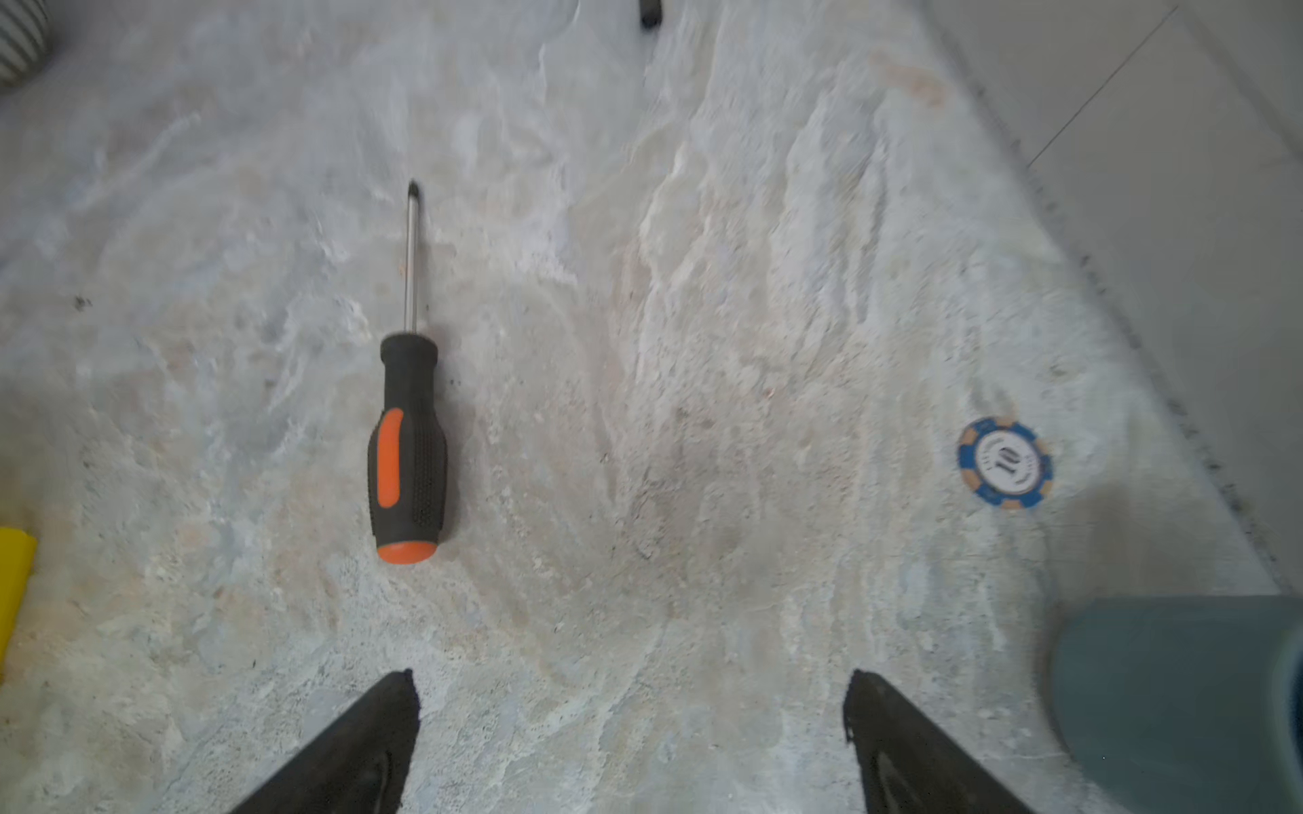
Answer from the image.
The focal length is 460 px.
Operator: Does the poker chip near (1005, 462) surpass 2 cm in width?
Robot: Yep.
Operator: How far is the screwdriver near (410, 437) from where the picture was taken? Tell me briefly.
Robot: The distance between the lens and the screwdriver near (410, 437) is 18.9 cm.
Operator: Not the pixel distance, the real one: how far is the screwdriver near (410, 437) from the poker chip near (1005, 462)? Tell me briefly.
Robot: distance from the screwdriver near (410, 437) to the poker chip near (1005, 462) is roughly 26.3 cm
